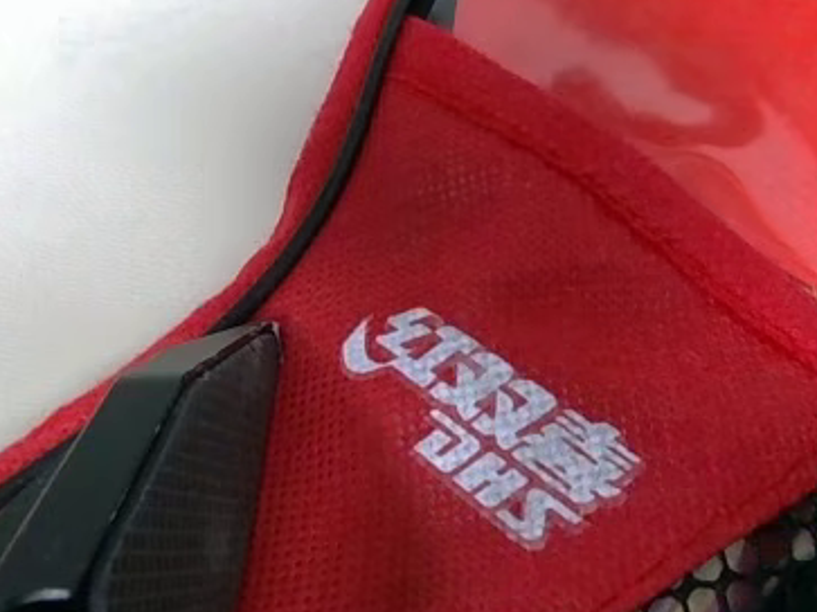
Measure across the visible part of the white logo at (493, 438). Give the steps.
Physical size ≈ 3.3 cm
Endpoints: (345, 345), (598, 505)
Size in pixels = √((598 - 345)² + (505 - 345)²) = 299 px
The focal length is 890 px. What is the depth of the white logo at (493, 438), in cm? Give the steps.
Depth = focal length × physical size / size in pixels = 890 × 3.3 / 299 = 9.8 cm
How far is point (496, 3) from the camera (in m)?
0.127
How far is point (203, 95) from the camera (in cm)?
13.8
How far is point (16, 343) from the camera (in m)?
0.119
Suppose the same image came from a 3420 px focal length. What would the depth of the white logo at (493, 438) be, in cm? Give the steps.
Depth = focal length × physical size / size in pixels = 3420 × 3.3 / 299 = 37.7 cm
